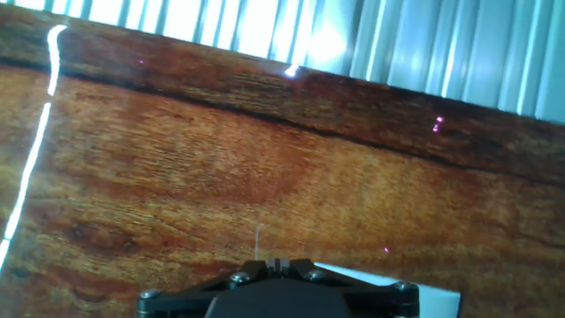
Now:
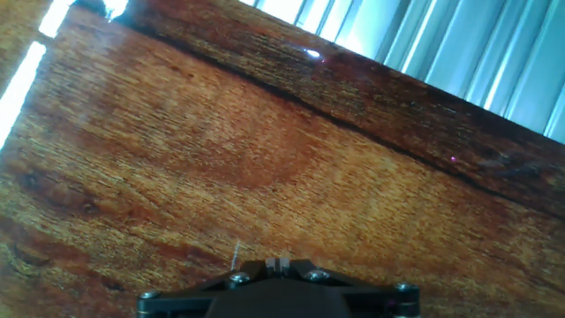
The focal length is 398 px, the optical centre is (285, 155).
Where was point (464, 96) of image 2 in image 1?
[423, 90]
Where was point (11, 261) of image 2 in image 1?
[74, 301]
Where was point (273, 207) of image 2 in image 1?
[282, 215]
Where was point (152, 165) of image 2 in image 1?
[175, 200]
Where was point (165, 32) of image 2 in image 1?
[163, 87]
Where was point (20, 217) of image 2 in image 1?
[74, 265]
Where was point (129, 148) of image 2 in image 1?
[153, 190]
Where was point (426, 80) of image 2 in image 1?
[388, 83]
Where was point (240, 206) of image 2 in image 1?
[255, 219]
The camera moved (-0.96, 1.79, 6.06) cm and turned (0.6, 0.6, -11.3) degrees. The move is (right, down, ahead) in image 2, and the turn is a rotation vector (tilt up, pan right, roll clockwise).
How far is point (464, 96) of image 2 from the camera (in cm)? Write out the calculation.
In image 1: (423, 90)
Lens distortion: small
Without the rotation = (423, 90) rotated by (-0.6, -0.6, 11.3) degrees = (428, 122)
Disparity in x = 428 − 464 = -36 px
Pixels from centre = 428 − 285 = 143 px
Depth = (focal length × move right − pixels from centre × move ahead) ÷ disparity = (398 × (-0.96) − 143 × 6.06) ÷ (-36) = (-382.08 − 866.58) ÷ (-36) = -1248.66 ÷ (-36) = 34.7 cm
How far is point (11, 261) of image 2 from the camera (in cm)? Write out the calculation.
In image 1: (74, 301)
Lens distortion: small
Without the rotation = (74, 301) rotated by (-0.6, -0.6, 11.3) degrees = (43, 262)
Disparity in x = 43 − 11 = 32 px
Pixels from centre = 43 − 285 = -242 px
Depth = (focal length × move right − pixels from centre × move ahead) ÷ disparity = (398 × (-0.96) − (-242) × 6.06) ÷ 32 = (-382.08 − (-1466.52)) ÷ 32 = 1084.44 ÷ 32 = 33.9 cm
